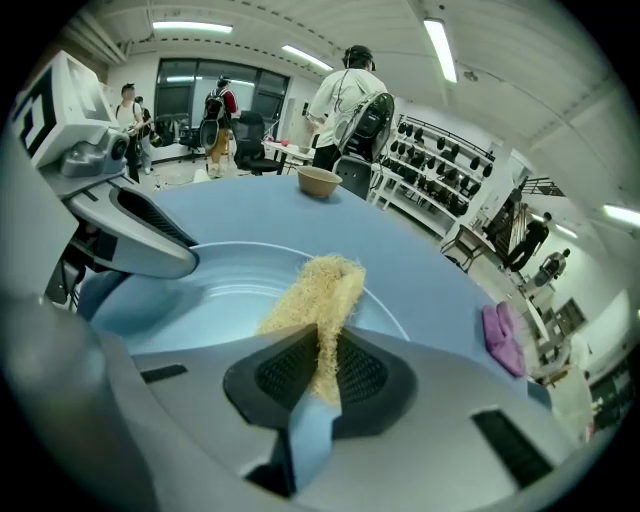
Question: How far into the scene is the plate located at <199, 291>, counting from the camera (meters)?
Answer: 0.106 meters

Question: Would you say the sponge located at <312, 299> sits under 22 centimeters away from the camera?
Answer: Yep

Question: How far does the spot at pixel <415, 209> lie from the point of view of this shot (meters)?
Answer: 2.933 meters

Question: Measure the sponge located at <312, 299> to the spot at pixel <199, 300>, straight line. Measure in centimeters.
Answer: 9.8 centimeters

